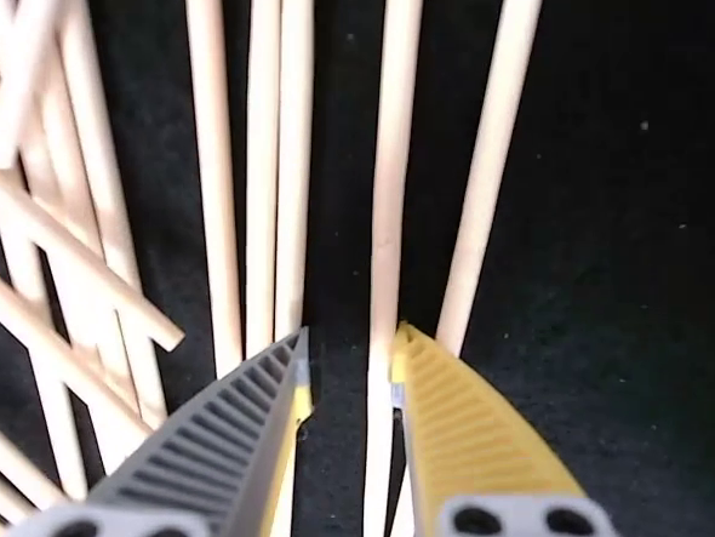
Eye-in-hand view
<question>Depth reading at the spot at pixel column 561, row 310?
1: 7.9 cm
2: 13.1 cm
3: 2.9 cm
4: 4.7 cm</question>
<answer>2</answer>
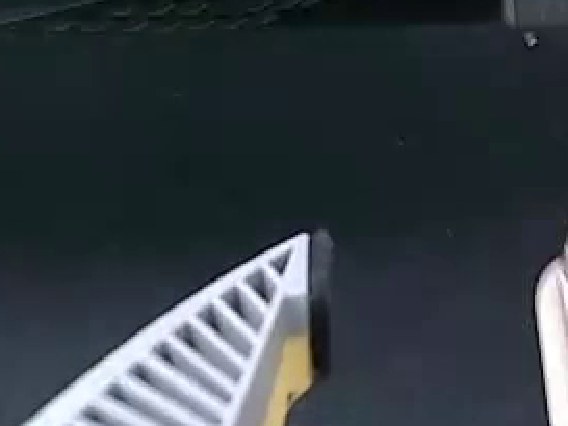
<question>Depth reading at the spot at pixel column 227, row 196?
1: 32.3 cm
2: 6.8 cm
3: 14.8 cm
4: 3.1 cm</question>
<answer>1</answer>
